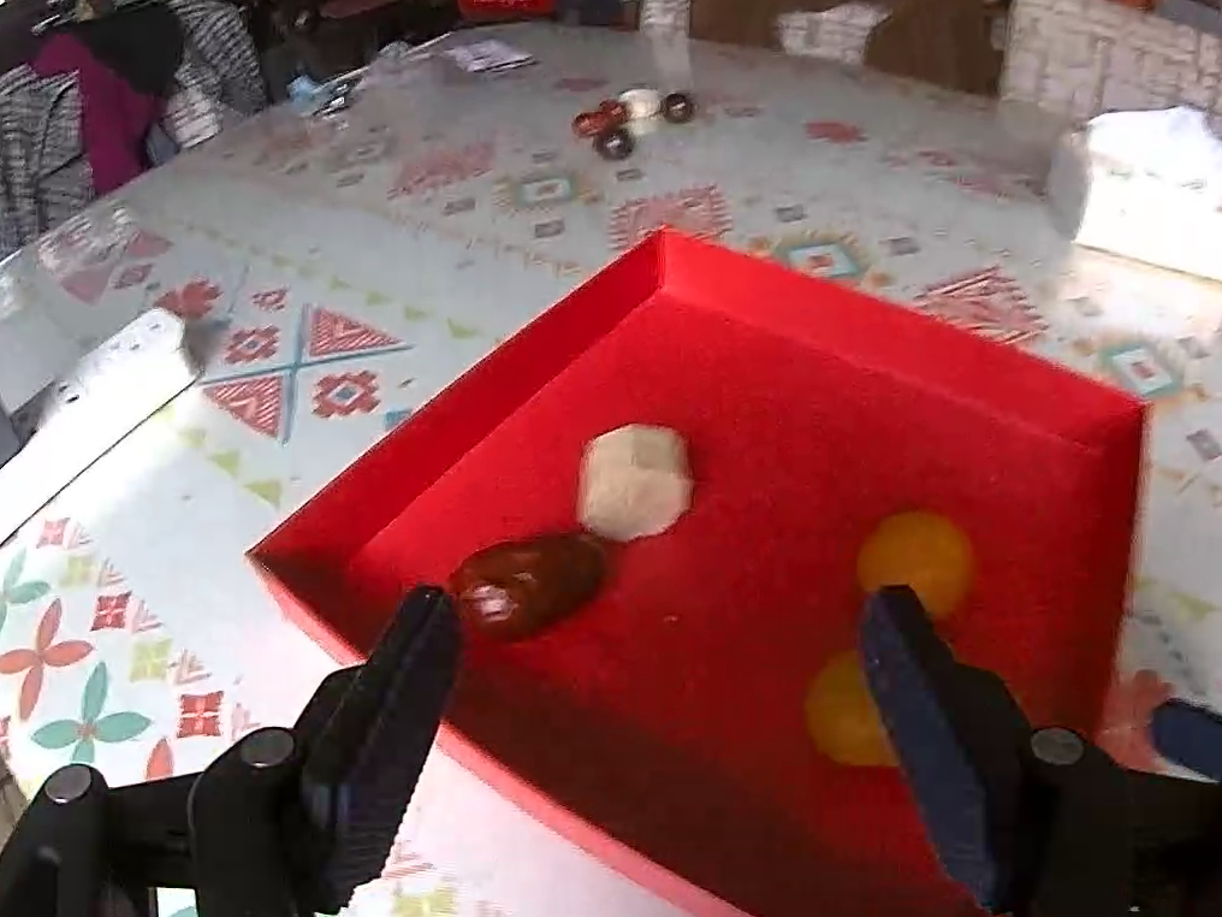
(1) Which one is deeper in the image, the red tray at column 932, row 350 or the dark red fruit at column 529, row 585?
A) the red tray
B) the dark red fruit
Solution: A
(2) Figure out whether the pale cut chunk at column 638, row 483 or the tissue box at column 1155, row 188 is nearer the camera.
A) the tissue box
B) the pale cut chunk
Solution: B
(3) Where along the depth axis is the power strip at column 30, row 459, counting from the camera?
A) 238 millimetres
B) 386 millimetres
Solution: A
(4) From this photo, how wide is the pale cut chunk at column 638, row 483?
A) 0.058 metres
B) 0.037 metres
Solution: B
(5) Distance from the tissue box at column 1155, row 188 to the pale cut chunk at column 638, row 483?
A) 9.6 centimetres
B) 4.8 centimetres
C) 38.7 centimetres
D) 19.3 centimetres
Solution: C
